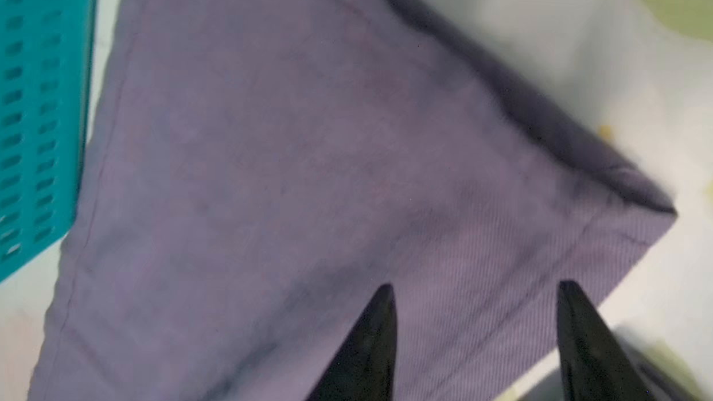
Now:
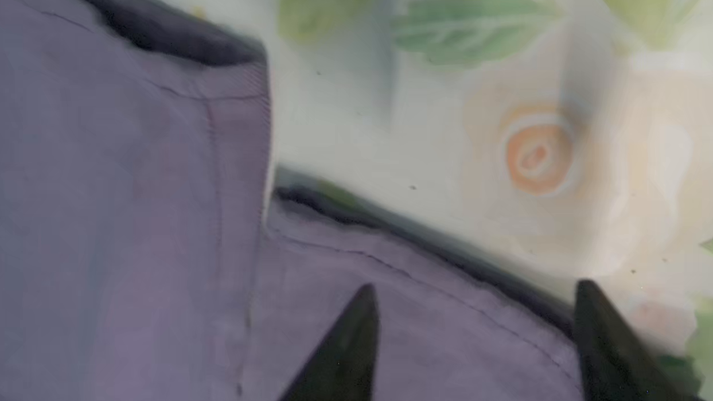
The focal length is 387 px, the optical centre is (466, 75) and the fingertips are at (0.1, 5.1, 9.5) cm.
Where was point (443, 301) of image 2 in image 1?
out of view
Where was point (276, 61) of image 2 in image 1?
[683, 217]
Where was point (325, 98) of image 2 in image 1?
out of view
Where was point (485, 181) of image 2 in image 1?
out of view
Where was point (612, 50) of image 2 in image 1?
out of view
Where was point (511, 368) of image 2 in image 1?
out of view
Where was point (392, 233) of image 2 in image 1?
out of view
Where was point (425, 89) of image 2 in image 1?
out of view
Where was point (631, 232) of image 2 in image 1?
out of view
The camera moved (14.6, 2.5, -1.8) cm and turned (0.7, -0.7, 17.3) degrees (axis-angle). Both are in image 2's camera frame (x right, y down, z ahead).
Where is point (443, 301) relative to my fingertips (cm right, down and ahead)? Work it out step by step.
In image 1: out of view, so can't triangulate
Estimated depth ≈ 14.8 cm
Right of the camera ≈ -0.9 cm
Down from the camera ≈ 8.1 cm
Offset = (right, down, depth) - fingertips = (-0.9, 8.1, 14.8) - (0.1, 5.1, 9.5) = (-1.0, 3.0, 5.3) cm
Between the fingers? no
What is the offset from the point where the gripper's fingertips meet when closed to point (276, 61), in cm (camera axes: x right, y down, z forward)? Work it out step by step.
In image 1: (683, 217)
Lens distortion: small
Without the rotation = (683, 217) rotated by (-0.7, 0.7, -17.3) degrees = (724, 151)
Disparity in x = 724 - 276 = 448 px
Pixels from centre = 724 - 466 = 258 px
Depth = (focal length × move right - pixels from centre × move ahead) / disparity = (387 × 14.6 - 258 × (-1.8)) / 448 = (5650.2 - (-464.4)) / 448 = 6114.6 / 448 = 13.6 cm
Right of the camera = (x - centre x) × depth / focal length = (276 - 466) × 13.6 / 387 = -6.7 cm
Down from the camera = (y - centre y) × depth / focal length = (61 - 75) × 13.6 / 387 = -0.5 cm
Offset = (right, down, depth) - fingertips = (-6.7, -0.5, 13.6) - (0.1, 5.1, 9.5) = (-6.8, -5.6, 4.1) cm
Between the fingers? no
